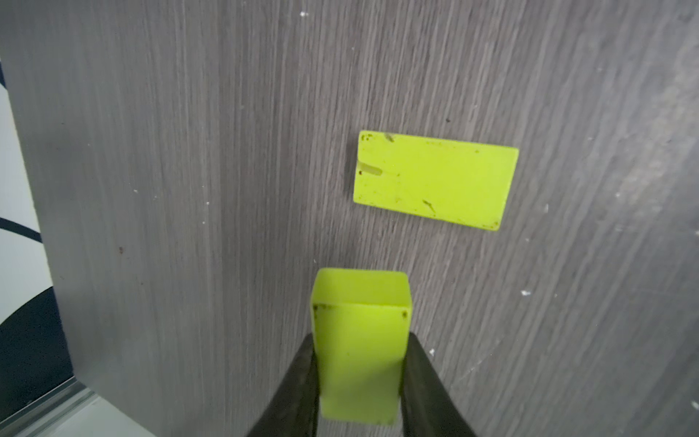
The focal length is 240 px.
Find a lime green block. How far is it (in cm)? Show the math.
Pixel: (360, 301)
Opposite edges: (314, 344), (406, 349)
Size in the image = √((406 - 314)² + (349 - 344)²) = 92 px
True size ≈ 2.9 cm
Depth = focal length × true size / size in the image = 240 × 2.9 / 92 = 7.6 cm
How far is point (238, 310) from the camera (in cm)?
18.0
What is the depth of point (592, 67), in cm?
8.5
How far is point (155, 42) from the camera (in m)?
0.148
